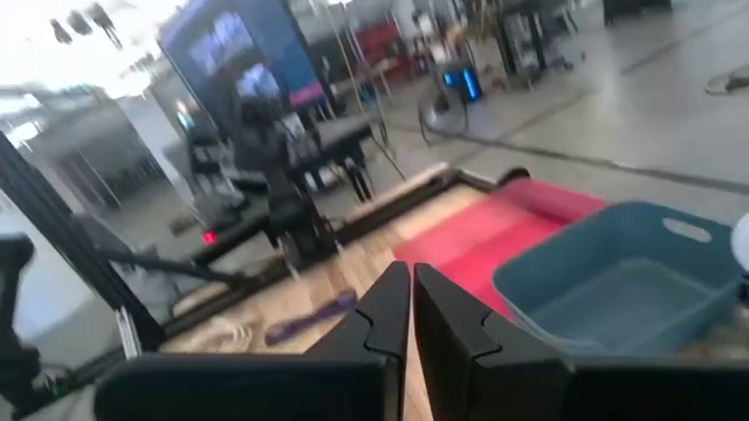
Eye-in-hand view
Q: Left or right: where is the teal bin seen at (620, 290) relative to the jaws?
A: Right!
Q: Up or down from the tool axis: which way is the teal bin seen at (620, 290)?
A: Down.
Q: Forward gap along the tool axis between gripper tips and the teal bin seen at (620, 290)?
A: Roughly 0.277 metres.
